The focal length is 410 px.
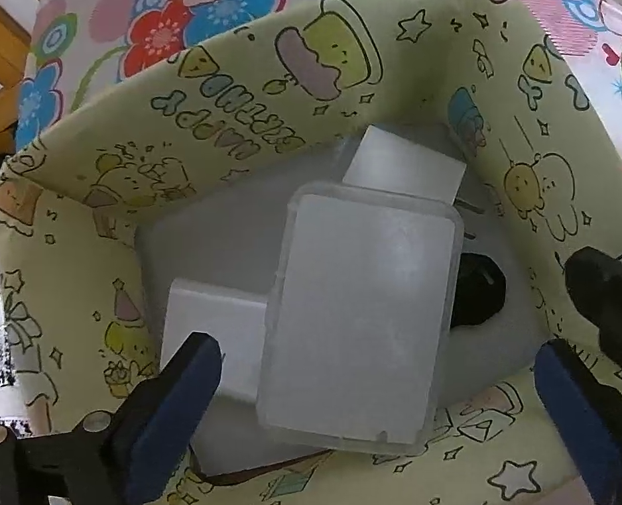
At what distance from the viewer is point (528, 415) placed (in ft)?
0.342

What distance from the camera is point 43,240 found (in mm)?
131

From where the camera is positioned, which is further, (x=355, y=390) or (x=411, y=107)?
(x=411, y=107)

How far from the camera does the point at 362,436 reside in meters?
0.119

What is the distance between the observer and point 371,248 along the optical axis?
0.408 ft

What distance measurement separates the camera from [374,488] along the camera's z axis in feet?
0.359

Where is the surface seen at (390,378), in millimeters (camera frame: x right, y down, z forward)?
(24, 39, 120)

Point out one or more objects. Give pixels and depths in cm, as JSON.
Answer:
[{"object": "fabric bin", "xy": [265, 107], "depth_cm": 14.2}]

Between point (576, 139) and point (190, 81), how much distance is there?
0.119 m

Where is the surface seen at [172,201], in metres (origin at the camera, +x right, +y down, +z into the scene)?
(-0.066, -0.023, 0.183)

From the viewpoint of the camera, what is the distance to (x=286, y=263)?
0.127 meters

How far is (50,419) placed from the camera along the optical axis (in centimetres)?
10.5

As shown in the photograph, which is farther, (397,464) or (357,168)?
(357,168)

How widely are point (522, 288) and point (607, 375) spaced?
7.0cm

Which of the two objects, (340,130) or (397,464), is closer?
(397,464)

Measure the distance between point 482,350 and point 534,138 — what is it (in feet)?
0.320

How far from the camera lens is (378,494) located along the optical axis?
0.105 metres

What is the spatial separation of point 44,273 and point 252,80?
0.103 m
